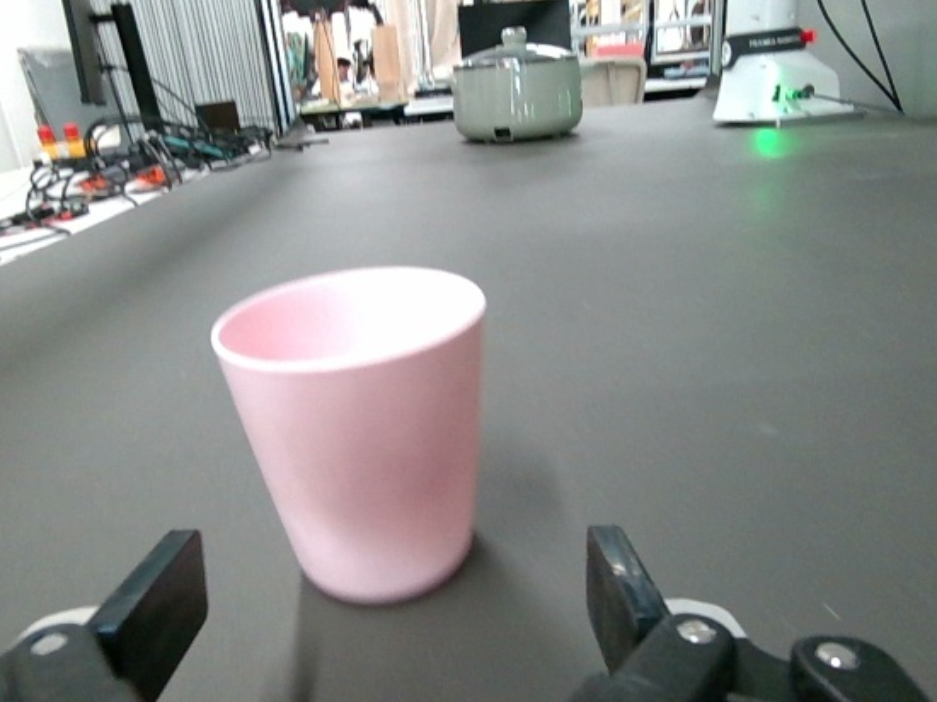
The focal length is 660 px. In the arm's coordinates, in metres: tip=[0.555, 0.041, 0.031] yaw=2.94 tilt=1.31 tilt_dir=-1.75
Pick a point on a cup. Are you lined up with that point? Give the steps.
Cup: at (355, 421)
Where the gripper would land, going straight down: (413, 650)
Error right in the image ~ -0.006 m
Error up in the image ~ 0.009 m
Image right, in the arm's axes = (cos(yaw), sin(yaw)) = (cos(2.94), sin(2.94)) = (-0.980, 0.200)
Image up, in the arm's axes = (-sin(yaw), cos(yaw)) = (-0.200, -0.980)
Move = error right * image right + error up * image up = -0.006 * (-0.980, 0.200) + 0.009 * (-0.200, -0.980) = (0.004, -0.010) m
New position = tip + move = (0.555, 0.041) + (0.004, -0.010) = (0.559, 0.031) m
Distance to move = sqrt(0.004**2 + (-0.010)**2) = 0.011 m
Lined up (within 0.02 m)? 0.011 < 0.02, so yes
